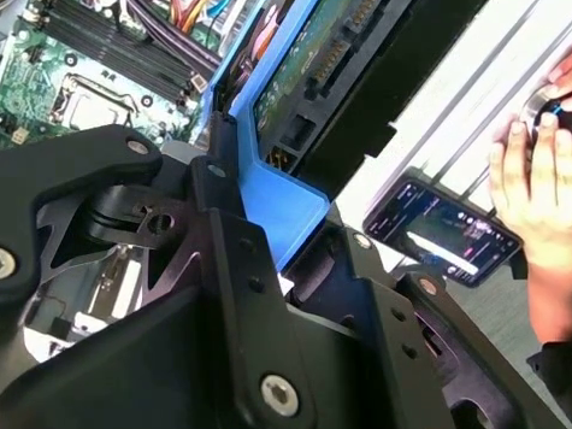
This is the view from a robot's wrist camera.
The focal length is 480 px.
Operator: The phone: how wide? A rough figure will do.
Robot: I'd say 80 millimeters.
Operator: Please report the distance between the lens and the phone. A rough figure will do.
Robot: About 496 millimeters.
